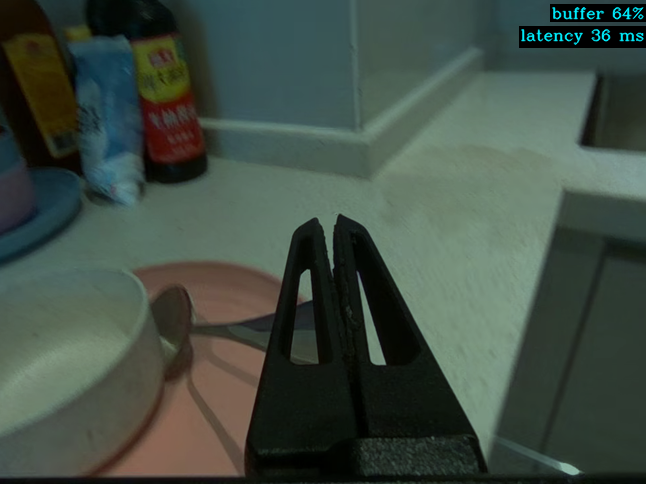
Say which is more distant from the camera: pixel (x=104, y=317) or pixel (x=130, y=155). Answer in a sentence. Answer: It's pixel (x=130, y=155).
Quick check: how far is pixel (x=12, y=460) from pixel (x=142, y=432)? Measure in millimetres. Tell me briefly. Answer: Roughly 62mm in a straight line.
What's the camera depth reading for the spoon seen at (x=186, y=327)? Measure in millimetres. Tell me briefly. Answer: 262mm from the camera.
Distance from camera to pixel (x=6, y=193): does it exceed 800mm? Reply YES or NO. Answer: NO.
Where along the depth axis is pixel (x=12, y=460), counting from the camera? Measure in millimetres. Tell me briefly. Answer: Somewhere near 161mm.
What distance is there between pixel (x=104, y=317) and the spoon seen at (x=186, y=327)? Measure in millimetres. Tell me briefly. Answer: Somewhere around 49mm.
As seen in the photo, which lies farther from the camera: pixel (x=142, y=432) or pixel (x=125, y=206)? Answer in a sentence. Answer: Pixel (x=125, y=206) is the farther one.
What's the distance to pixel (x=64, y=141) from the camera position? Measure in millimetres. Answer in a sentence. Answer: That's 508mm.
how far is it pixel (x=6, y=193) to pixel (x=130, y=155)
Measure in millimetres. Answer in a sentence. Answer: It comes to 121mm.
